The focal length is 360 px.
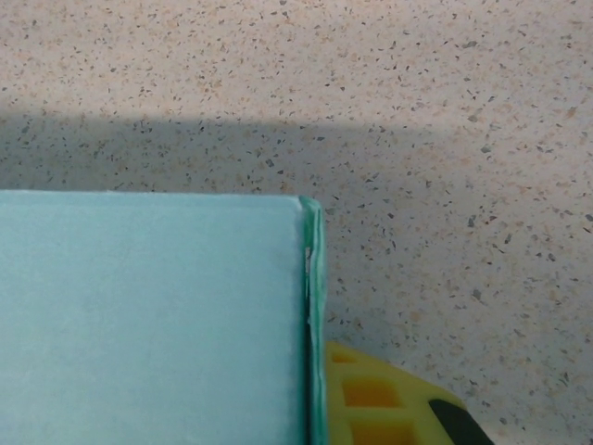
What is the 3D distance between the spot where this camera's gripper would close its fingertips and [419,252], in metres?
0.087

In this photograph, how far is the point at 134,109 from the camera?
20.6 cm

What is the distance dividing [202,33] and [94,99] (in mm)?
75

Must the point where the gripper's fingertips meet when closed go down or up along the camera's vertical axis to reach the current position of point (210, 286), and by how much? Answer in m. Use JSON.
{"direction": "up", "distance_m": 0.026}

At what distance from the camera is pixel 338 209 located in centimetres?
17.0

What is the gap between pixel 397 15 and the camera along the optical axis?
19.9 cm

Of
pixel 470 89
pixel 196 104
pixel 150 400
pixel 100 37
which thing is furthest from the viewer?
pixel 100 37

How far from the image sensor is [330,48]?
0.652 ft

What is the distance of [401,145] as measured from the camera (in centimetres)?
17.5

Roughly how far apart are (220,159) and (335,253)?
0.253ft

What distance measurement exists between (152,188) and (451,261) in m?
0.150

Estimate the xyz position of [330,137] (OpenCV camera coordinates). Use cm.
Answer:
(1.6, -4.4, 18.2)

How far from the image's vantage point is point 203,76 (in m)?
0.206

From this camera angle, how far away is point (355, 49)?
196 millimetres

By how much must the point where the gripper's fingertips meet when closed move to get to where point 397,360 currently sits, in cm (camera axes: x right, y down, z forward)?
(3.9, 2.0, 5.4)

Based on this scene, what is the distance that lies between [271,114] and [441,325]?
0.131 m

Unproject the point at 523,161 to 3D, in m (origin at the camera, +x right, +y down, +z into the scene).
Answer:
(0.103, -0.029, 0.164)

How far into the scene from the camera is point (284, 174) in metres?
0.180

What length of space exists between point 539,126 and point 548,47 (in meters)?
0.046

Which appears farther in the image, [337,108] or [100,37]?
[100,37]

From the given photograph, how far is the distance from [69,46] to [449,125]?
0.236m

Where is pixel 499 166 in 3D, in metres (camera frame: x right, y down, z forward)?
(0.092, -0.027, 0.165)

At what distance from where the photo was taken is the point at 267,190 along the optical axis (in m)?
0.179

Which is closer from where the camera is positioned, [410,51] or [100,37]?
[410,51]

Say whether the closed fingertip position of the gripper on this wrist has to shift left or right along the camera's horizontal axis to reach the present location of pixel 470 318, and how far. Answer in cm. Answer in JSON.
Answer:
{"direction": "right", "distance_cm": 6.9}

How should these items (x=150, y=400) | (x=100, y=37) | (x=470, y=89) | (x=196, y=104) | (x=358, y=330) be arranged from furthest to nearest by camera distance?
(x=100, y=37), (x=196, y=104), (x=470, y=89), (x=358, y=330), (x=150, y=400)

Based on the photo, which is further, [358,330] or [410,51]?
[410,51]
